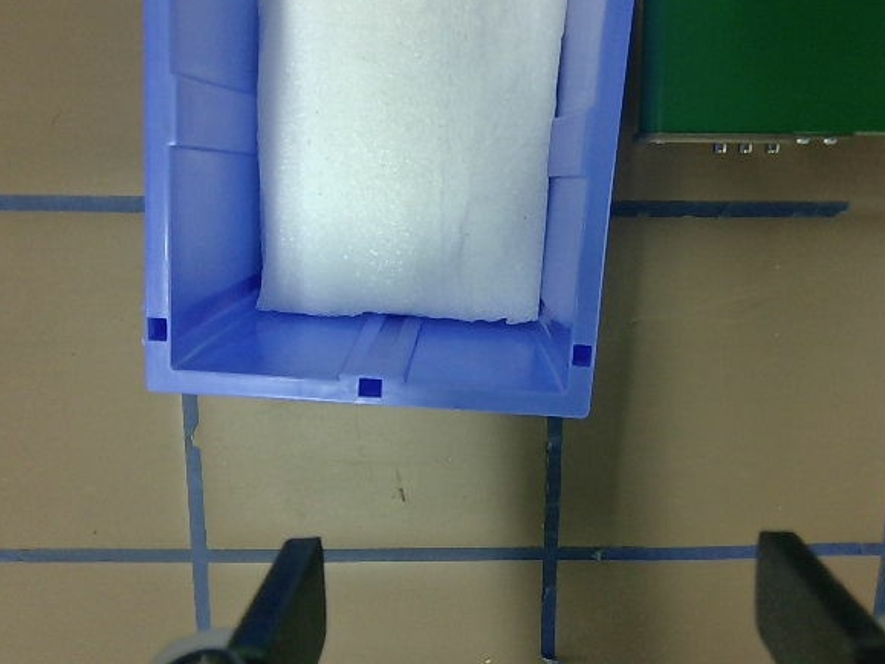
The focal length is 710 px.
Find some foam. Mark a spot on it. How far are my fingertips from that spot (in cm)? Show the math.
Where the fingertips would meet: pixel (534, 554), depth ≈ 16.0 cm
Foam: pixel (408, 60), depth ≈ 38.7 cm
Forward = object depth - fingertip depth = 38.7 - 16.0 = 22.7 cm
Right of the fingertips ≈ -5.1 cm
Down from the fingertips ≈ -18.8 cm
Straight-line distance = √(forward² + right² + down²) = √(22.7² + (-5.1)² + (-18.8)²) = 29.9 cm
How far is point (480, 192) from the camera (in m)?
0.403
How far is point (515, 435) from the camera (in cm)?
47.2
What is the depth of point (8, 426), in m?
0.457
